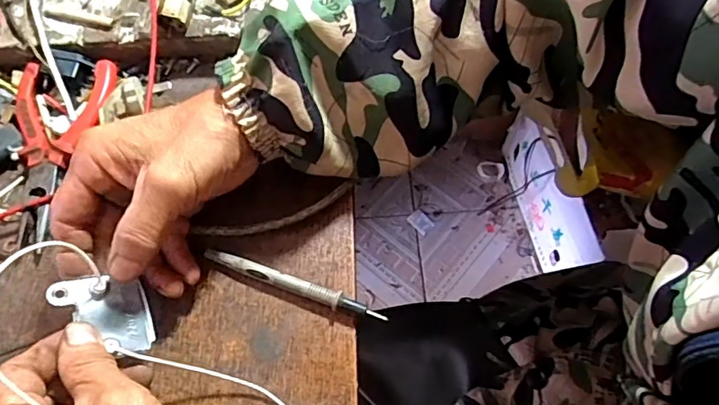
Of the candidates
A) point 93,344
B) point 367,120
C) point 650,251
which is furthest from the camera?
point 650,251

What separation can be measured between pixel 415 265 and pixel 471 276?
5.05 inches

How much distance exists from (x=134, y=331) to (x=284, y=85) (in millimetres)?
162

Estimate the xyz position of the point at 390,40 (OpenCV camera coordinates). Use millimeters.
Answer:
(18, -95, 296)

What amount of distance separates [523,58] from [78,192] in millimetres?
282

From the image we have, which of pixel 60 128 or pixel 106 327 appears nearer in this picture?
pixel 106 327

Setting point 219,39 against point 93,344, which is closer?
point 93,344

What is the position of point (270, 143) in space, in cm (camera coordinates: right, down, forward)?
(-5.4, -3.5, 30.6)

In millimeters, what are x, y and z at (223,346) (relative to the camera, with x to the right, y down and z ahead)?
(-84, 89, 312)

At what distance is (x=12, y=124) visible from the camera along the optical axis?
0.366 metres

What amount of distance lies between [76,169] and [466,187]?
104.3 centimetres

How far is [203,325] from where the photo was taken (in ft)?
1.042

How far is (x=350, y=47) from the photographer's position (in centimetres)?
28.7

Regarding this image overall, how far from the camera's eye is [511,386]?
518 mm

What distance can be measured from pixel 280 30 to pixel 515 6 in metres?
0.140

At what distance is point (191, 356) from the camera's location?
31.0 centimetres

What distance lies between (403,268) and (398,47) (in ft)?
2.919

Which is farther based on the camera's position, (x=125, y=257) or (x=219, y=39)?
(x=219, y=39)

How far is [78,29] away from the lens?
0.380 metres

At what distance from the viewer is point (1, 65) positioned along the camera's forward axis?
384 millimetres

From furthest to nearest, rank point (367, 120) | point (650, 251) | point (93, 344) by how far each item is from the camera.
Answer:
1. point (650, 251)
2. point (367, 120)
3. point (93, 344)

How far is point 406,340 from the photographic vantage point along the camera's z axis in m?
0.574

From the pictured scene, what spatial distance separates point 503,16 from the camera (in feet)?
1.009
